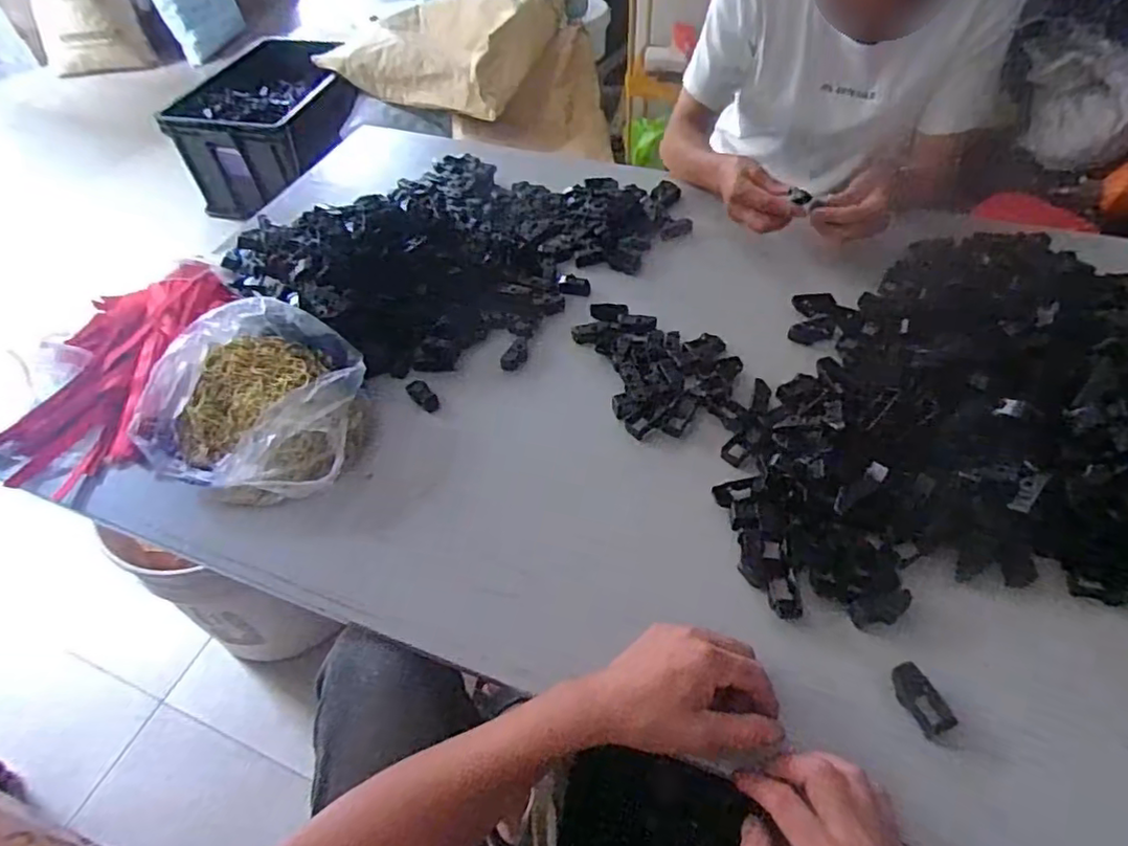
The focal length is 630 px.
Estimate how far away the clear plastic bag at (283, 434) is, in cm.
64.2
